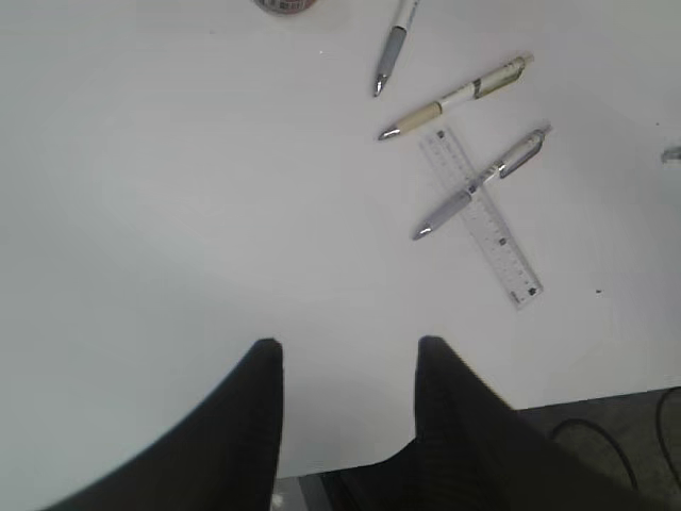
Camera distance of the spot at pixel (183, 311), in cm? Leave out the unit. 36.7
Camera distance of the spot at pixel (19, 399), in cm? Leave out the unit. 34.3
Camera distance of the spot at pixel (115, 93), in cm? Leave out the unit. 36.6
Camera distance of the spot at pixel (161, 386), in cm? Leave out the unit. 36.2
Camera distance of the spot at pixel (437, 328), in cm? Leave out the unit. 40.6
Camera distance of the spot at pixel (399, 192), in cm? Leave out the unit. 40.4
